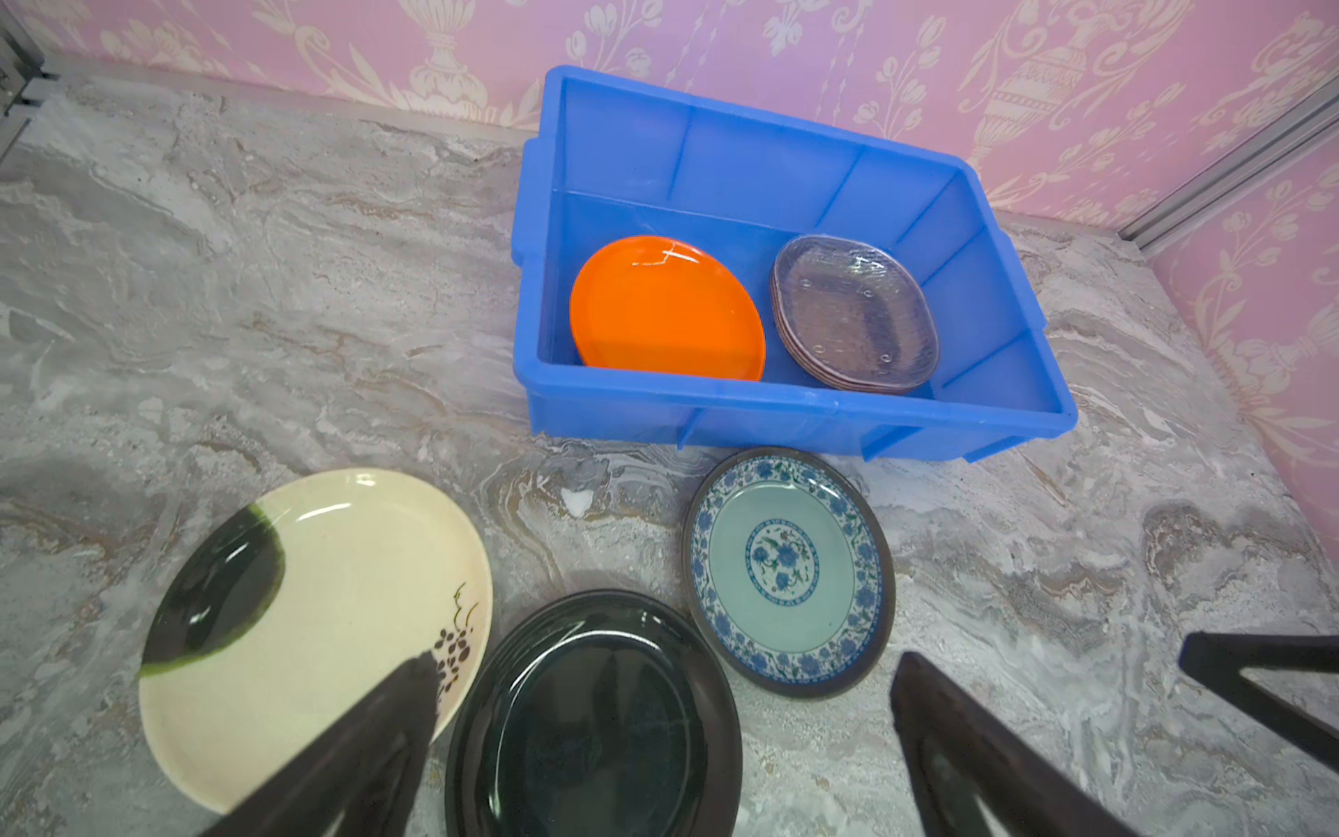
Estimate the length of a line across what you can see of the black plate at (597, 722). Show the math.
True size: about 14.6 cm
Edge pixels: (459, 713), (736, 713)
Size in the image = 736 - 459 = 277 px
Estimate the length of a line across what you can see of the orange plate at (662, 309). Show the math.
True size: about 14.7 cm
Edge pixels: (571, 296), (758, 313)
Size in the image = sqrt((758 - 571)^2 + (313 - 296)^2) = 188 px
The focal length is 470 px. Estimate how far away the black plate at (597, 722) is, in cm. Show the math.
Distance = focal length * true size / size in the image = 470 * 14.6 / 277 = 24.8 cm
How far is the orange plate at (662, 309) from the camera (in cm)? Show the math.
Distance = focal length * true size / size in the image = 470 * 14.7 / 188 = 36.8 cm
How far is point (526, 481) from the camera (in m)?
0.31
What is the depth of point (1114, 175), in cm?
57.2
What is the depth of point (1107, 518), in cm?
41.1
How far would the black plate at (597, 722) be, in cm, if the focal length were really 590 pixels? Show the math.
Distance = focal length * true size / size in the image = 590 * 14.6 / 277 = 31.1 cm
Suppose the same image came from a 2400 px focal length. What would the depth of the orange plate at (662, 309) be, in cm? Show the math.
Distance = focal length * true size / size in the image = 2400 * 14.7 / 188 = 187.7 cm
